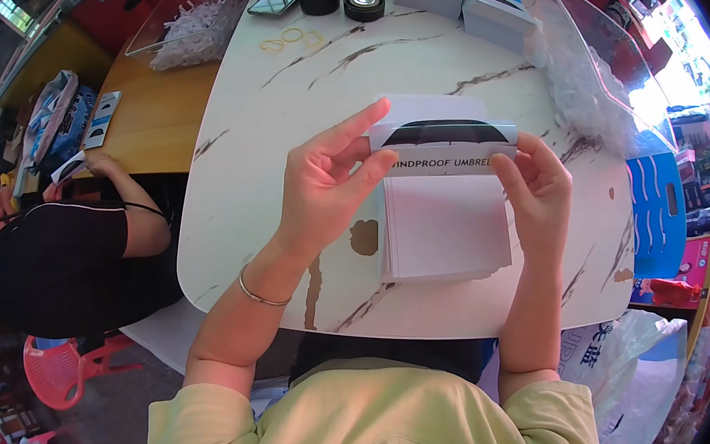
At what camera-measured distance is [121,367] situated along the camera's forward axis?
793 mm

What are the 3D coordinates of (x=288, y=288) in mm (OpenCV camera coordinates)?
(-60, 60, 234)

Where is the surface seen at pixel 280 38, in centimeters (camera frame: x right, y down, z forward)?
(-11.7, -30.3, 35.8)

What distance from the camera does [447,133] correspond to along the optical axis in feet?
0.617

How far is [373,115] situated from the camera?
0.594 ft

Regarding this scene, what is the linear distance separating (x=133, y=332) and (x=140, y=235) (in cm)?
52.1

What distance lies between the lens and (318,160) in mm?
185

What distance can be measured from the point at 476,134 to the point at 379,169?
0.082m

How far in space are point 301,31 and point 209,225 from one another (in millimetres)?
339

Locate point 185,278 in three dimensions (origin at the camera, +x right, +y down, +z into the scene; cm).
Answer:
(-22.7, 7.7, 30.9)

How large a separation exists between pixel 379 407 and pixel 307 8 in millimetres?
573

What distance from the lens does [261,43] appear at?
357mm

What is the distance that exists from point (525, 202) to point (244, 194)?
307 millimetres

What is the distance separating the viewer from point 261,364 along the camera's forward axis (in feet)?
3.227

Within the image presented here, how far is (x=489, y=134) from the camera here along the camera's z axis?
18.4 cm

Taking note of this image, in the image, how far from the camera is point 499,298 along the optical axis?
299 mm

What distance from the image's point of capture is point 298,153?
18.6cm
